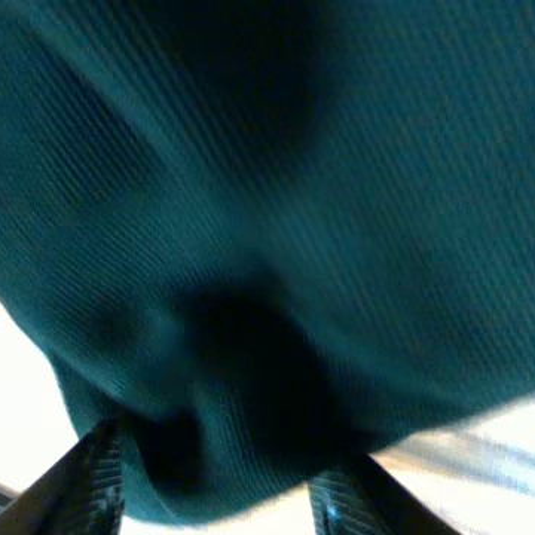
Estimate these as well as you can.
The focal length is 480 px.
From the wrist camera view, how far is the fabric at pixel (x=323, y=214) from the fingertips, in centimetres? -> 5.4cm.
